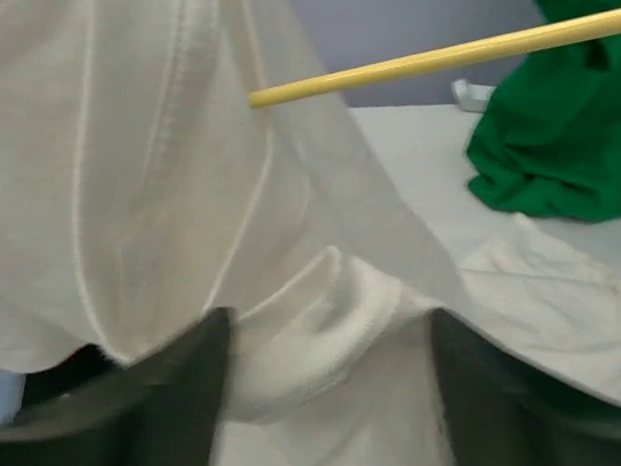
[INFO] foreground pick, the surface at 480,251 vs the surface at 222,106: The surface at 222,106.
[INFO] the surface at 136,104 depth from viewpoint: 0.160 meters.
[INFO] the surface at 192,445 observed depth: 0.112 meters.
[INFO] the surface at 562,144 distance from viewpoint: 0.545 meters.
[INFO] distance camera to the surface at 361,107: 0.660 meters.
[INFO] sensor-to-surface at 620,429 distance: 0.062 meters.
[INFO] point-to-point distance the surface at 192,445–the surface at 620,429: 0.084 meters.
